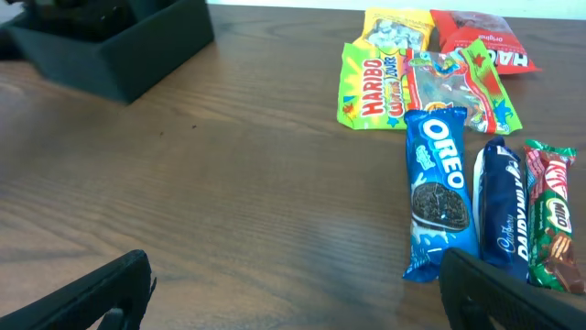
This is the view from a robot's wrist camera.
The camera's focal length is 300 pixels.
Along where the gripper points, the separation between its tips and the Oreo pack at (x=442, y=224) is 4 in.
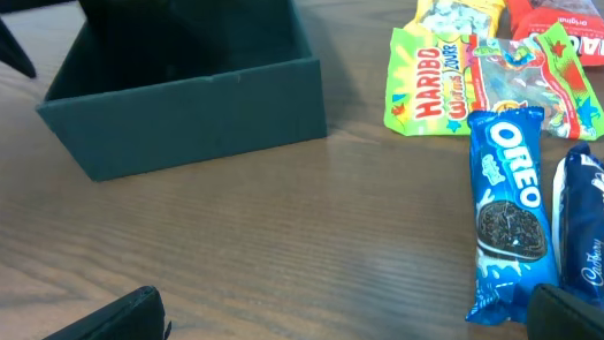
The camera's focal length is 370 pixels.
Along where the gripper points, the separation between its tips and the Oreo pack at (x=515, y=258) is 4 in.
